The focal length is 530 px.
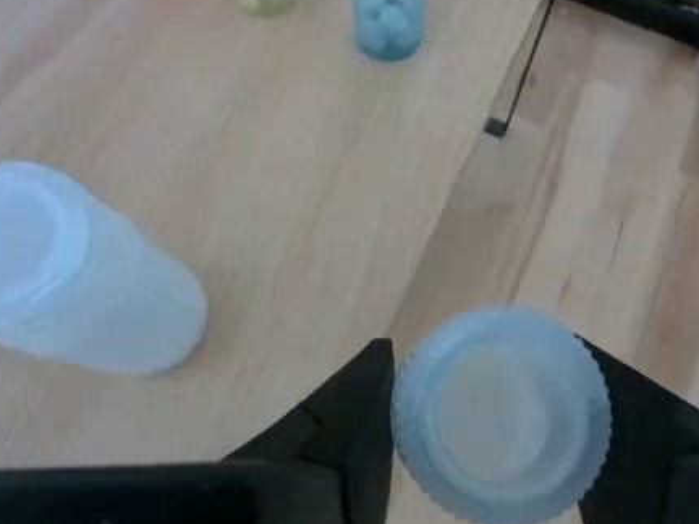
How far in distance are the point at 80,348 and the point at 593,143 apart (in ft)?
1.021

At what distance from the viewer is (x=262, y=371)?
0.147m

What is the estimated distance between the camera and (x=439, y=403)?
74 mm

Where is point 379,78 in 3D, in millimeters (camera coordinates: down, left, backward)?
(-60, -10, -172)

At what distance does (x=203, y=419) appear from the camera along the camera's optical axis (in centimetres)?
14.4

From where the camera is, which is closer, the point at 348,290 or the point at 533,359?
the point at 533,359

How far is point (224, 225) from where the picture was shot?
0.160 m

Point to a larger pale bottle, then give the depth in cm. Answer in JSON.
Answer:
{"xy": [44, 267], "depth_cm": 9.9}

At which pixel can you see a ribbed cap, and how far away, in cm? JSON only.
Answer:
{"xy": [500, 416], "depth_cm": 7.2}

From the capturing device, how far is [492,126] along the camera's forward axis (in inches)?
12.98

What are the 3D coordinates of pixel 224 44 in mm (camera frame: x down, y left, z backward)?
(-71, 40, -179)

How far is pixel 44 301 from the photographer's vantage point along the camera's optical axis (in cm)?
9.9

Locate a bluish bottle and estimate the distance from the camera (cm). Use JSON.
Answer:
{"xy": [389, 15], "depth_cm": 16.1}

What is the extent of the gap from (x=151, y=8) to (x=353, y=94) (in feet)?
0.247

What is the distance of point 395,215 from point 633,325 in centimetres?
20.3

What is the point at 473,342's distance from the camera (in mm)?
75

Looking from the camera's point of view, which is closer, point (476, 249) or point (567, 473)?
point (567, 473)

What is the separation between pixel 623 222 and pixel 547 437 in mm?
277

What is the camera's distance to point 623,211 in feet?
1.004
